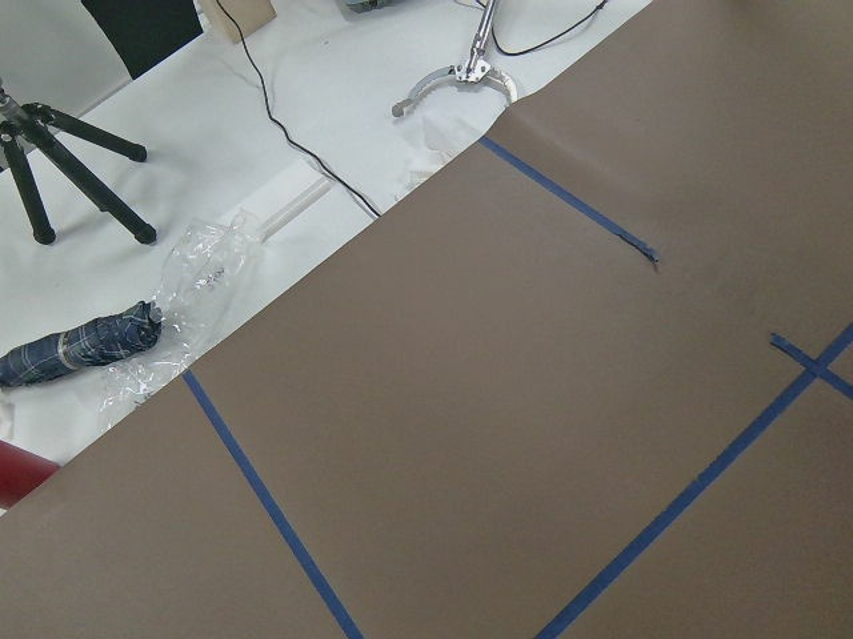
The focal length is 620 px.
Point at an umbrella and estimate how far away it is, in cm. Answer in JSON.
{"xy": [104, 340], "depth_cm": 74.2}
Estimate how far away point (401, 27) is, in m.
0.991
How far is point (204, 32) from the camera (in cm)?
110.4
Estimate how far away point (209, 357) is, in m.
0.625
